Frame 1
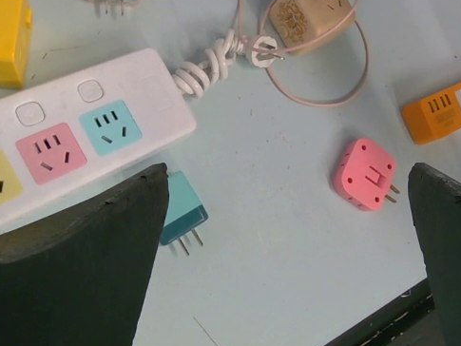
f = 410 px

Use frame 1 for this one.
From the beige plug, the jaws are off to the left as seen in the photo.
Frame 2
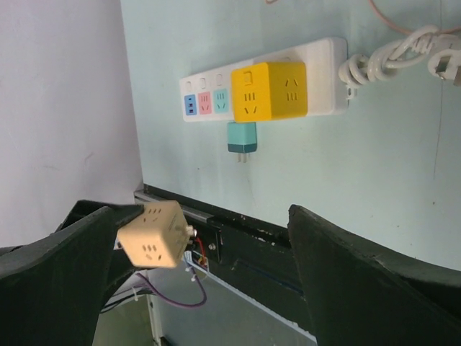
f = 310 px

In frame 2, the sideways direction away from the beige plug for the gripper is right.
